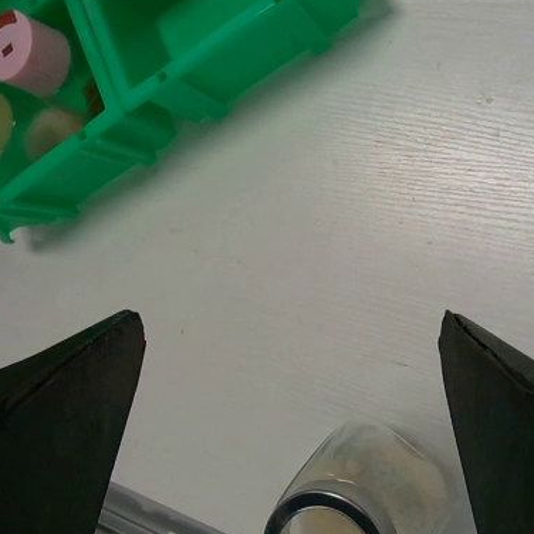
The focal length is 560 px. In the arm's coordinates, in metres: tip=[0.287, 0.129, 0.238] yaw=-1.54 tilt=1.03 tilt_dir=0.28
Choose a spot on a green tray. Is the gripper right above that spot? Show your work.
Green tray: at (182, 9)
Where the gripper would land: (436, 319)
Gap right in the picture ≈ -0.195 m
Gap up in the picture ≈ 0.242 m
Picture right, in the arm's axes = (cos(yaw), sin(yaw)) = (cos(-1.54), sin(-1.54)) = (0.031, -1.000)
Picture up, in the arm's axes = (-sin(yaw), cos(yaw)) = (1.000, 0.031)
Move = gap right × picture right + gap up × picture up = -0.195 × (0.031, -1.000) + 0.242 × (1.000, 0.031) = (0.236, 0.203) m
Target = tip + move = (0.287, 0.129) + (0.236, 0.203) = (0.523, 0.332) m
Distance to move = √(0.236² + 0.203²) = 0.311 m
Lined up (within 0.02 m)? 0.311 ≥ 0.02, so no
